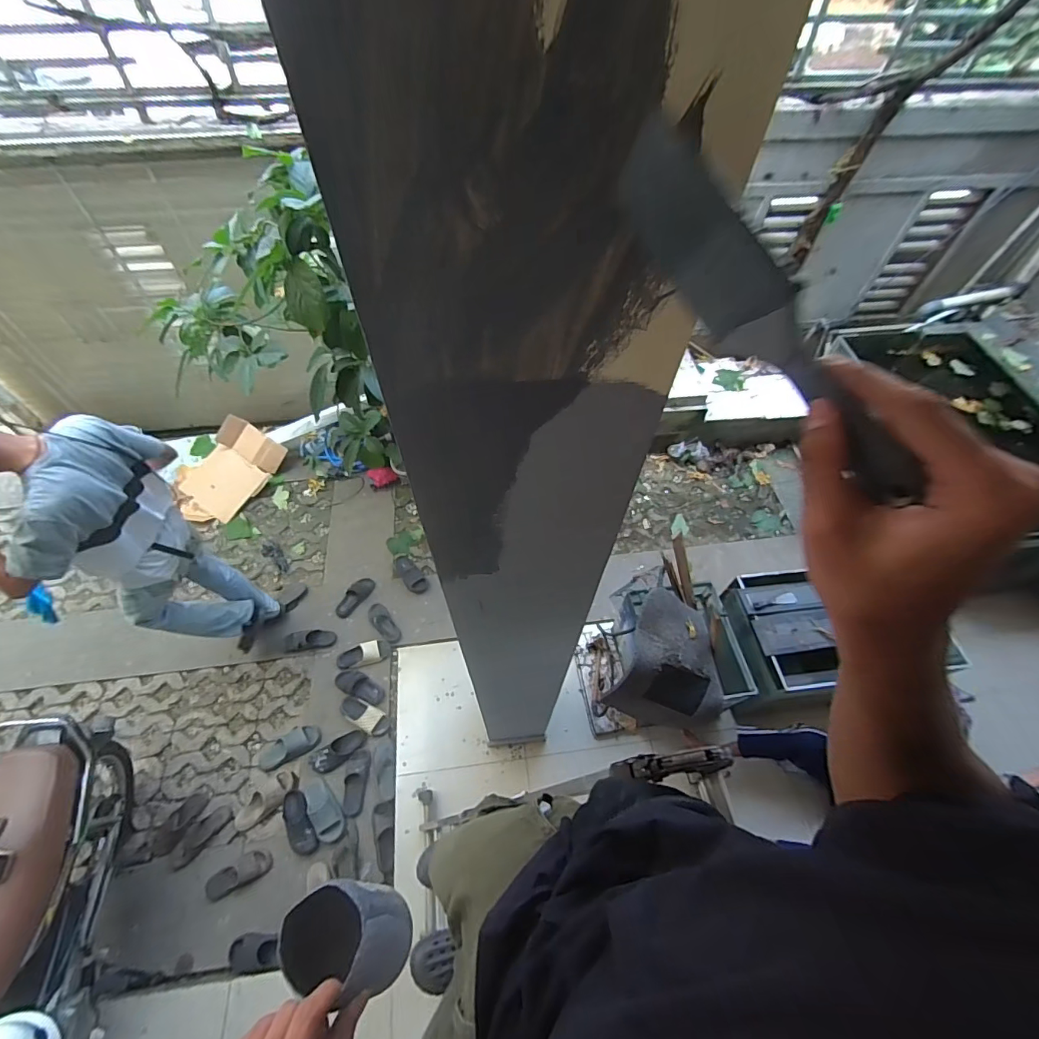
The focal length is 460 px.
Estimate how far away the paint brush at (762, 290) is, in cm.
22.8
